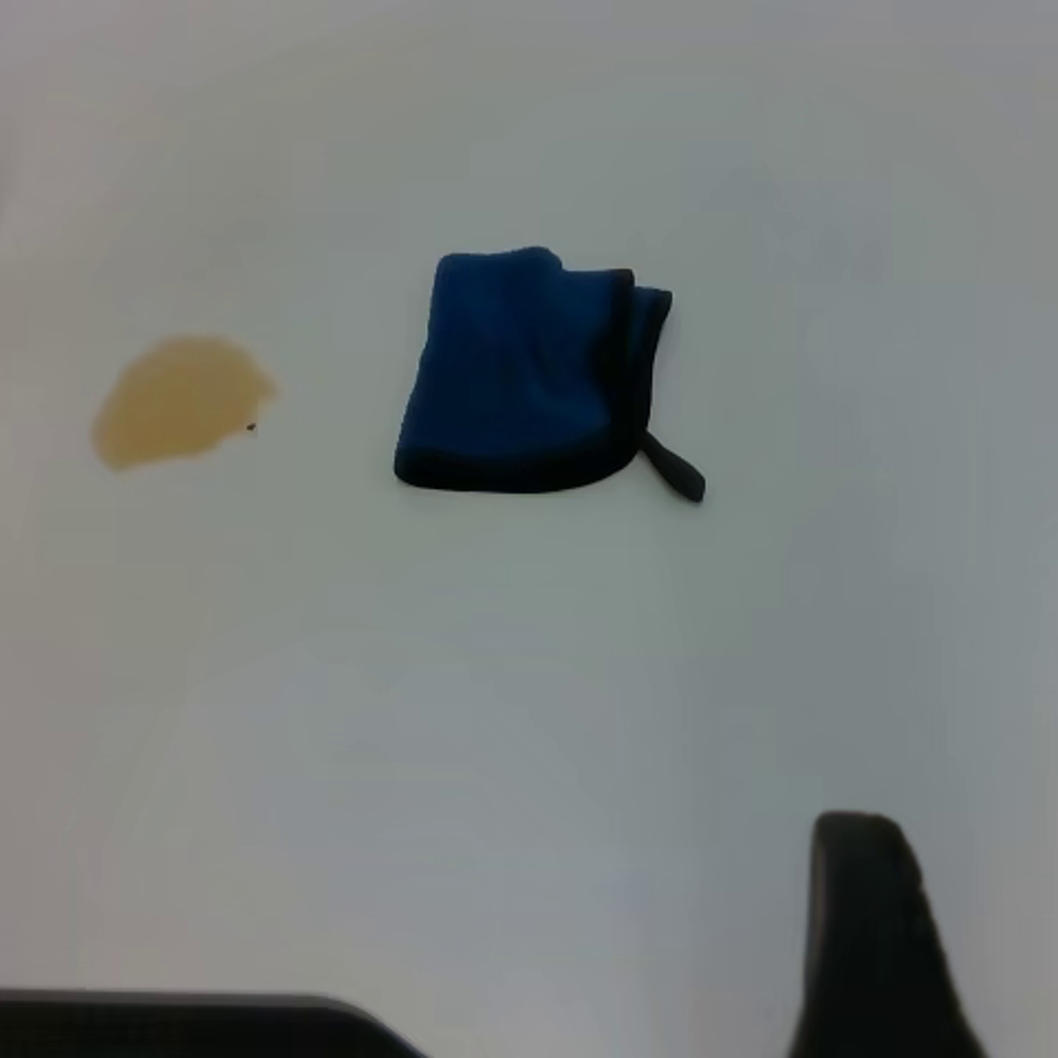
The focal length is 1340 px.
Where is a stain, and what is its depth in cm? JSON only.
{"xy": [179, 400], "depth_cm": 60.1}
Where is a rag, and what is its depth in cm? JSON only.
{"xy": [530, 371], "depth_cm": 58.8}
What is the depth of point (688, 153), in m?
0.669
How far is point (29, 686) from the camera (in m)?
0.529
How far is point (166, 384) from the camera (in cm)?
60.6
